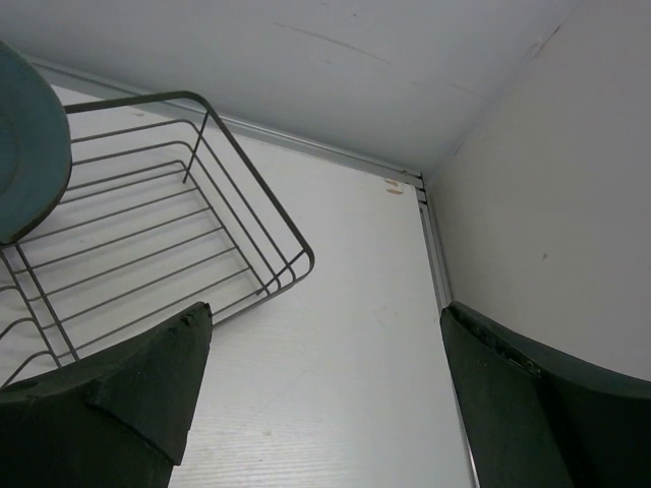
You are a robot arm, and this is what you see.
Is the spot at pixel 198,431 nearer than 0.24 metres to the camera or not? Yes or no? No
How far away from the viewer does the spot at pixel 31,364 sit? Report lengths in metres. 0.342
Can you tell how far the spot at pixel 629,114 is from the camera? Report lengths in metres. 0.432
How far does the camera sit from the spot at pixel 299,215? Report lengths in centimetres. 55.3
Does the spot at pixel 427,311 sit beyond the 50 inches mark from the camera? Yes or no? No
